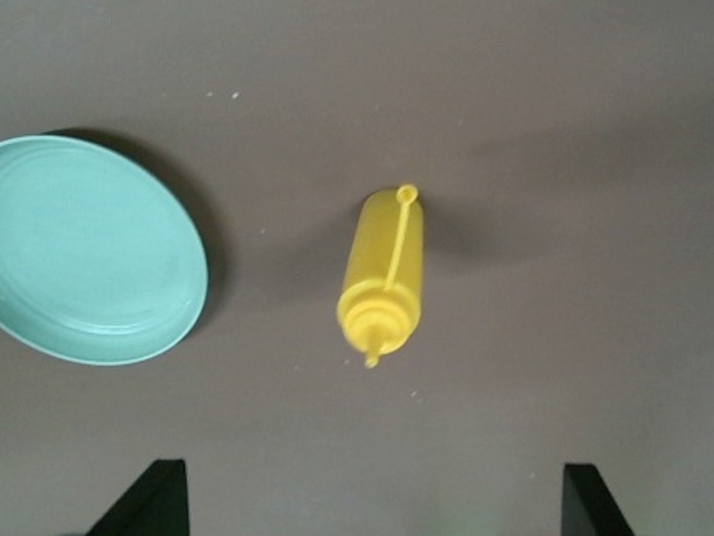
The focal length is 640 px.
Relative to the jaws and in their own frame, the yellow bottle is 1 in to the left, 0 in up and 7 in forward.
